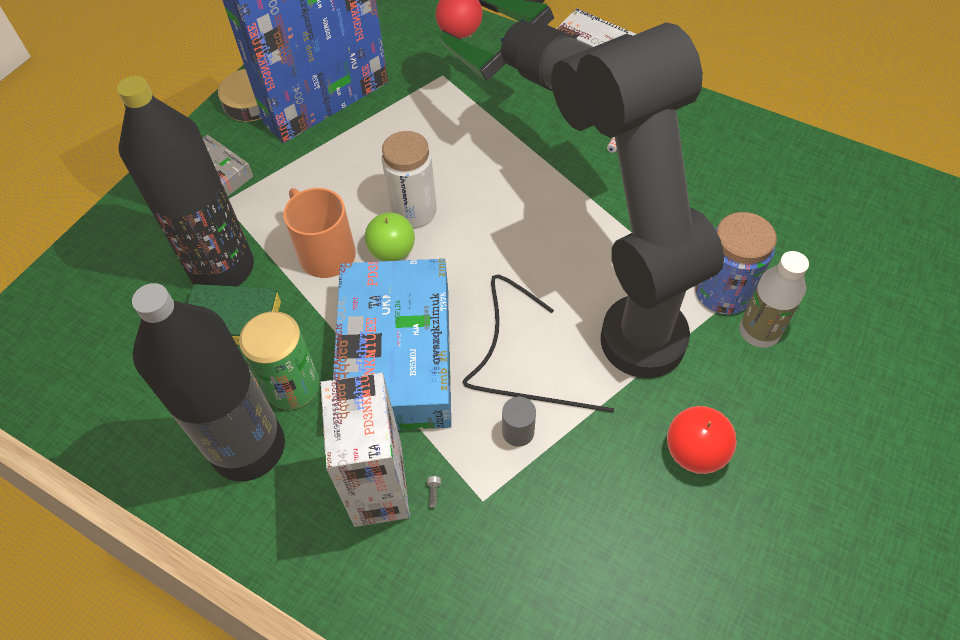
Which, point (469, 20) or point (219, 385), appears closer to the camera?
point (219, 385)

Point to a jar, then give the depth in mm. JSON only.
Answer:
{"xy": [740, 264], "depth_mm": 943}

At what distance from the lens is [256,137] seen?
3.996 ft

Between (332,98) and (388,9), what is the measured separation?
25.5 cm

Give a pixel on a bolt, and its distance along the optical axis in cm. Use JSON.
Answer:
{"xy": [433, 489], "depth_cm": 90.6}

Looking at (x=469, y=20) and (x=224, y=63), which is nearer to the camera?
(x=469, y=20)

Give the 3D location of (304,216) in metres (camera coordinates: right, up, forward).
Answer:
(-0.231, 0.136, 1.070)

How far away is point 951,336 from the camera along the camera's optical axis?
1.008m

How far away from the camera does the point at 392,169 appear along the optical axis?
102.8 cm

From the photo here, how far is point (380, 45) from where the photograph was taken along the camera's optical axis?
3.976ft

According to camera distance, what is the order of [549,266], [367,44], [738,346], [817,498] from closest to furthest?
[817,498]
[738,346]
[549,266]
[367,44]

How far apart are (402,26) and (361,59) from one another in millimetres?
180

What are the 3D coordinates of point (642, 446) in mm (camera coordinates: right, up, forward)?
(188, -146, 940)

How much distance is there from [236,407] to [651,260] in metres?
0.439

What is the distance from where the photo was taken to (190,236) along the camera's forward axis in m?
0.968

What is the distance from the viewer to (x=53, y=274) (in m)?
1.091

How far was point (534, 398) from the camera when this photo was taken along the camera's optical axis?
97.0 cm

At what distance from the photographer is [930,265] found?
3.497ft

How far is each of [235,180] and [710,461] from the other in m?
0.742
